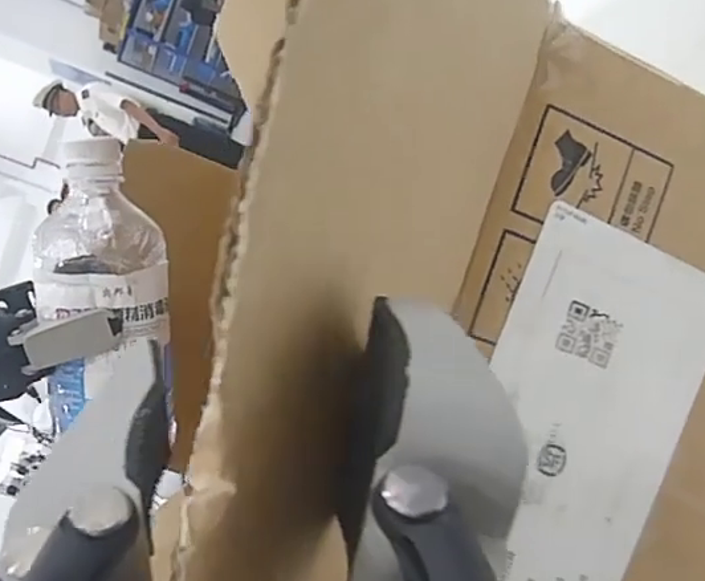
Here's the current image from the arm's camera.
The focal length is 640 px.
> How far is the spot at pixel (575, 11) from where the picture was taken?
Depth: 0.505 m.
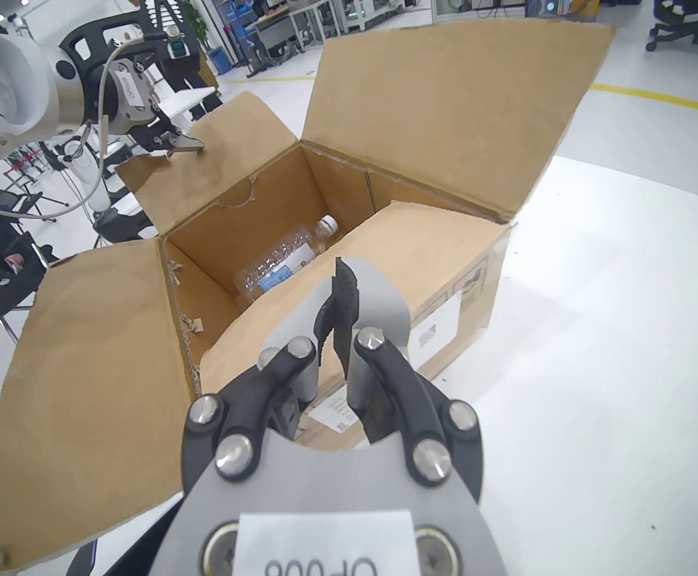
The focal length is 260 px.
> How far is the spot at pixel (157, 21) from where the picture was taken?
Depth: 0.201 m.
